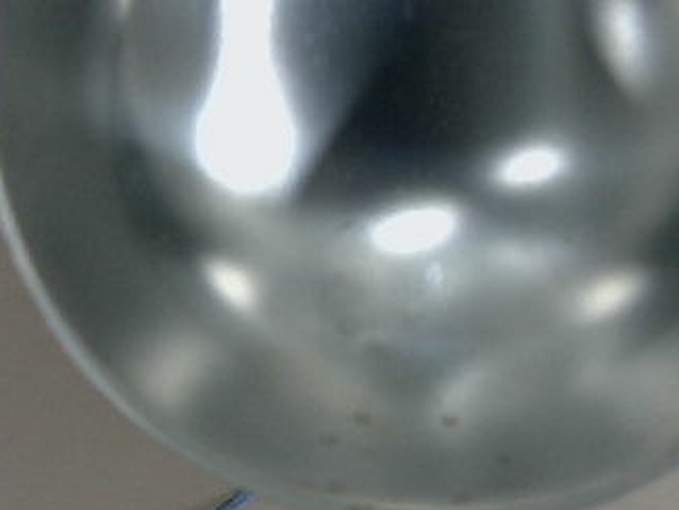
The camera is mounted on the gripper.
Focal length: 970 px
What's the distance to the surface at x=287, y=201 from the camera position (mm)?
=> About 117 millimeters from the camera.
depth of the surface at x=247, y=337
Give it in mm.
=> Roughly 115 millimeters.
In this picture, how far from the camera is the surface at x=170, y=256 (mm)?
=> It's 117 millimeters away.
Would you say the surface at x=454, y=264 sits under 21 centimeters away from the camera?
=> yes
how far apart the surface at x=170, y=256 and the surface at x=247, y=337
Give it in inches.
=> Around 0.5 inches, point to point.
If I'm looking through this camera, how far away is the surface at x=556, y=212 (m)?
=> Estimated at 0.119 meters.
